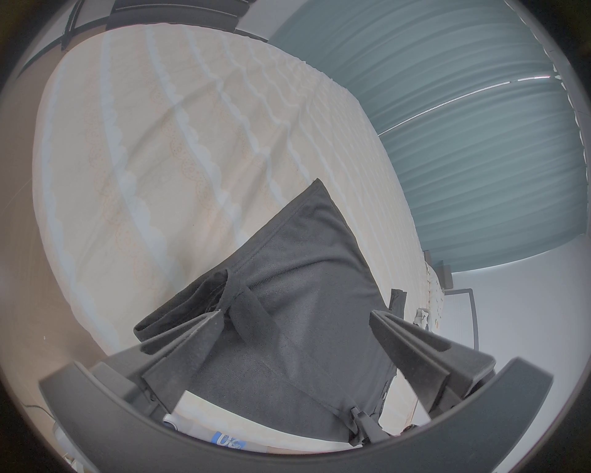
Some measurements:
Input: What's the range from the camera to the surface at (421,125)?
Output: 94.2cm from the camera.
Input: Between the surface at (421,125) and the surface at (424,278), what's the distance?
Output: Roughly 126.1cm in a straight line.
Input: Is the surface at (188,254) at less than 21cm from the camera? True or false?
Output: true
